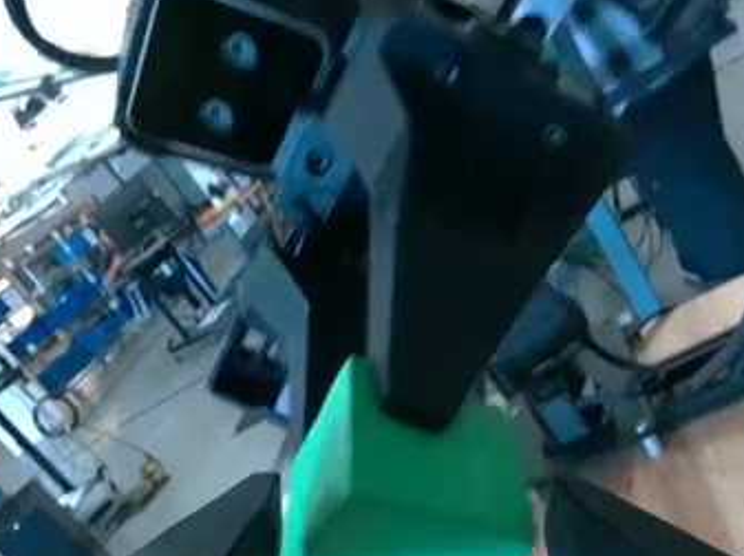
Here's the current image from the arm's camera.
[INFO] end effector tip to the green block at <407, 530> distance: 1.2 centimetres
